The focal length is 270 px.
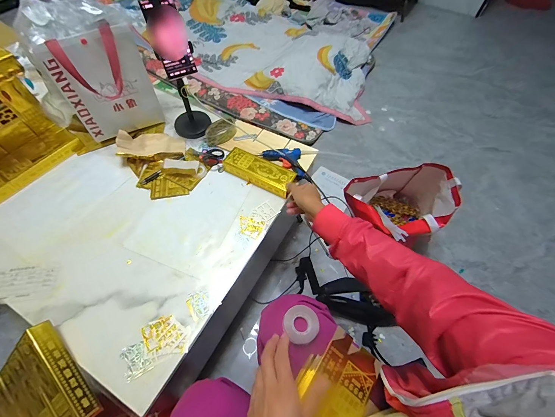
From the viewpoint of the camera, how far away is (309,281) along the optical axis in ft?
3.062

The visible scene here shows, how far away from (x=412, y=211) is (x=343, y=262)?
24.08 inches

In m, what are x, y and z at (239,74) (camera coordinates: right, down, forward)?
(-0.205, -0.731, 1.456)

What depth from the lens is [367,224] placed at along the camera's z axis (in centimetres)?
47.1

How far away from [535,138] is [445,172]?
755 millimetres

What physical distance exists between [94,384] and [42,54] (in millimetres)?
665

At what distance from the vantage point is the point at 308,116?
1307mm

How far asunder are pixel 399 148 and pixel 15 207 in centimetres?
136.9

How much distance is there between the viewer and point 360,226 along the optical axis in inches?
18.21

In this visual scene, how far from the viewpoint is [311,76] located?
1.284 metres

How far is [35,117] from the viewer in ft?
2.363

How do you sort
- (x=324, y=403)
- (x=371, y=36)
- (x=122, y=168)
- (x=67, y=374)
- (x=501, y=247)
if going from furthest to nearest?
(x=371, y=36) > (x=501, y=247) > (x=122, y=168) > (x=67, y=374) > (x=324, y=403)

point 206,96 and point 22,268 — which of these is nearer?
point 22,268

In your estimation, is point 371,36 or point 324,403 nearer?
point 324,403

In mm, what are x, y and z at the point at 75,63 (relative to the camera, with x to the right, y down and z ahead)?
(-452, -324, 597)

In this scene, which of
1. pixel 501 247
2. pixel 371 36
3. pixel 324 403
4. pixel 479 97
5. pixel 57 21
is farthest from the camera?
pixel 371 36

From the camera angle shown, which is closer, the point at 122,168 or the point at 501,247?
the point at 122,168

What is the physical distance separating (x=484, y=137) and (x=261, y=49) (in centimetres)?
124.1

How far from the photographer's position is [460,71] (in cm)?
149.7

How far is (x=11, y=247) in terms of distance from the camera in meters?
0.610

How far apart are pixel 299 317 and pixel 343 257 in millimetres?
127

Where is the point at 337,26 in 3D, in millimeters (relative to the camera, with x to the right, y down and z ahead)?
(400, -1204, 1771)

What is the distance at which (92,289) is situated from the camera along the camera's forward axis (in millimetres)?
576
